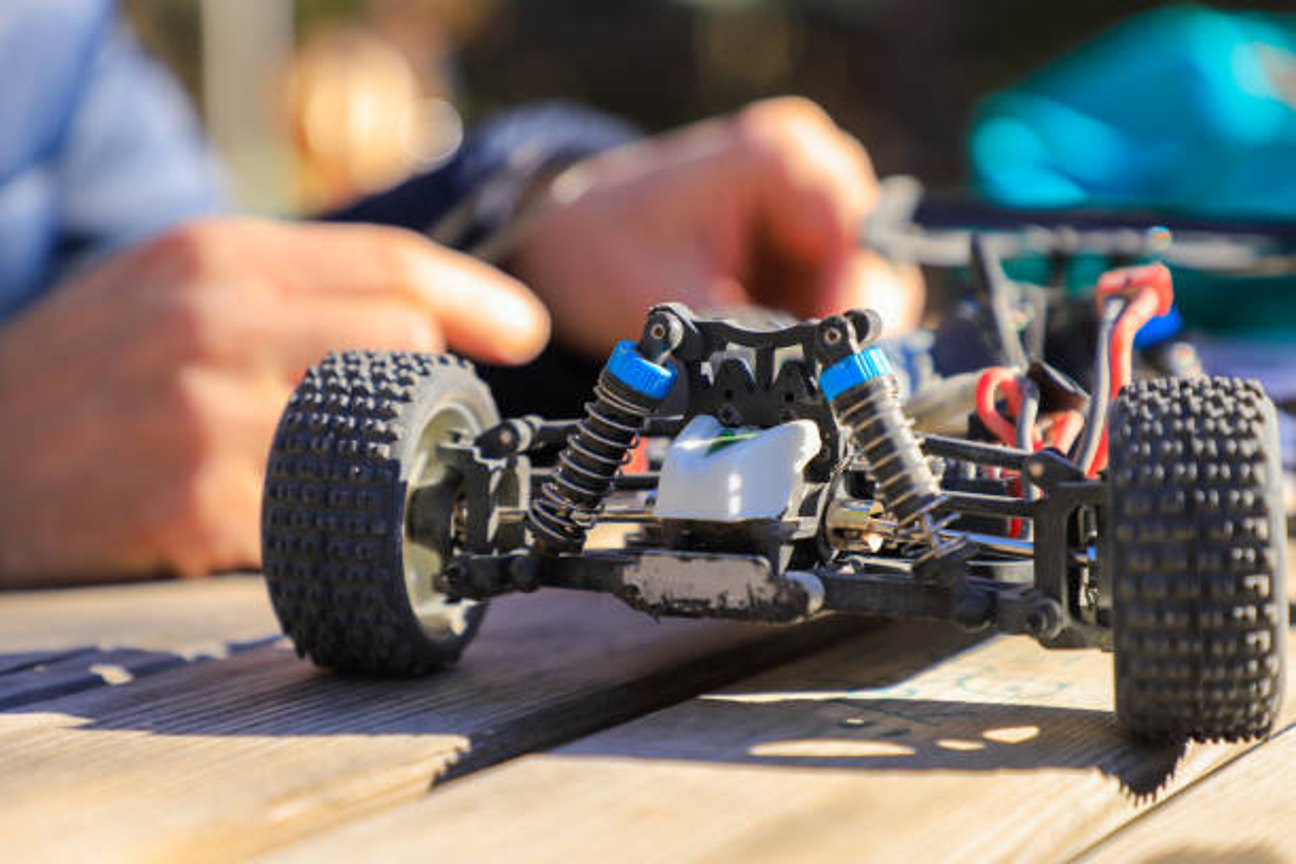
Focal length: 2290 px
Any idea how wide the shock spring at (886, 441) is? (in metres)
0.011 m
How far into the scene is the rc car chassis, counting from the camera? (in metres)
0.434 m
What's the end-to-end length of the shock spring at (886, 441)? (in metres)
0.047 m
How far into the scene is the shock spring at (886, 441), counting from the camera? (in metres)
0.409 m
